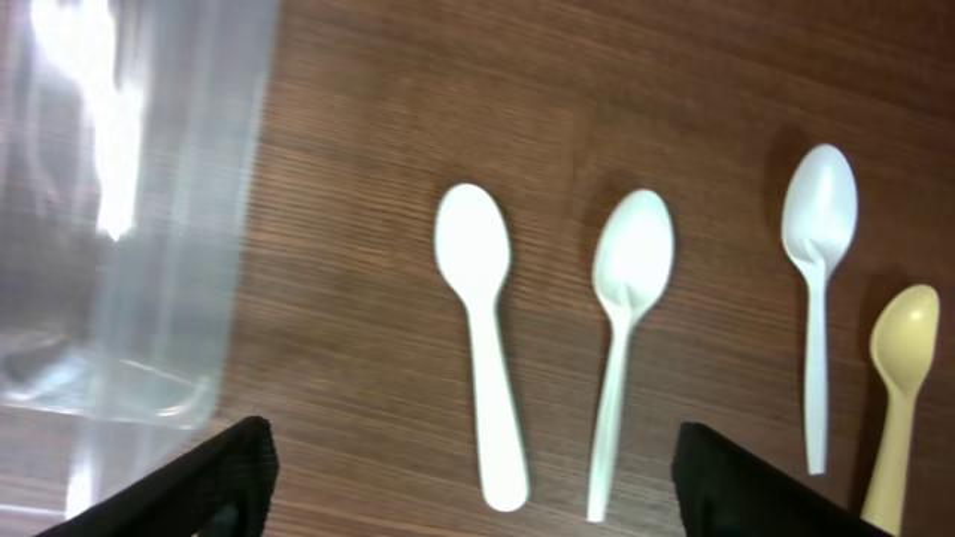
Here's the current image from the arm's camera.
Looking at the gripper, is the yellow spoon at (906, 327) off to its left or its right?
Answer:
right
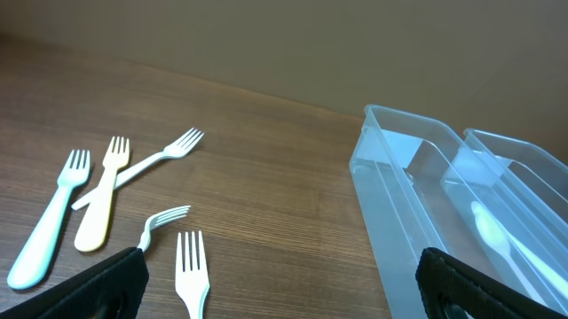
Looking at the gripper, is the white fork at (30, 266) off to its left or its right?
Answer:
left
